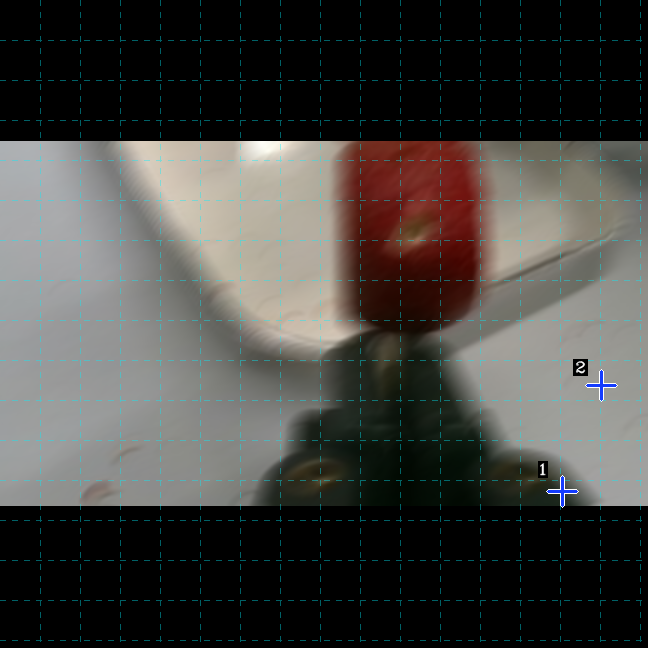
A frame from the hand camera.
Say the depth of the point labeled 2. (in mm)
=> 169 mm
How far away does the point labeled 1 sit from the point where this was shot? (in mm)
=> 64 mm
